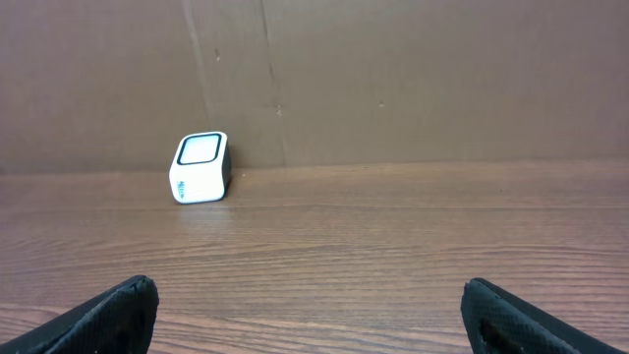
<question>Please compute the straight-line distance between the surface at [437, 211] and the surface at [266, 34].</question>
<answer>~40.4 centimetres.</answer>
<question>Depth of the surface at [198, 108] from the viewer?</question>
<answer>~63.3 centimetres.</answer>
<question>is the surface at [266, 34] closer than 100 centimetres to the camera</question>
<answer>Yes.</answer>
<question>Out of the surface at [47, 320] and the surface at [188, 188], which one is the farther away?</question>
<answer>The surface at [188, 188].</answer>
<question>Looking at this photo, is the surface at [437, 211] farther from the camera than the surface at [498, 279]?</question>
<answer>Yes.</answer>
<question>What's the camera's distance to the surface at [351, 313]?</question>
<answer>~30.9 centimetres.</answer>
